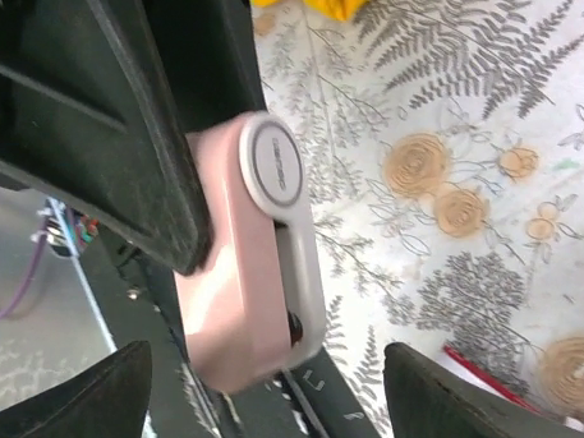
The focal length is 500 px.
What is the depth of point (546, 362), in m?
0.253
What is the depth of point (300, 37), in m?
0.358
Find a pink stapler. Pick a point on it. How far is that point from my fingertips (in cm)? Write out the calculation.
Where the fingertips would meet: at (266, 354), depth: about 14.9 cm
Pink stapler: at (252, 305), depth: about 11.6 cm
Forward = object depth - fingertip depth = 11.6 - 14.9 = -3.3 cm
Right of the fingertips: about -0.3 cm
Down from the fingertips: about -1.5 cm
Total distance = sqrt(forward^2 + right^2 + down^2) = sqrt((-3.3)^2 + (-0.3)^2 + (-1.5)^2) = 3.6 cm
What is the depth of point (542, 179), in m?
0.263
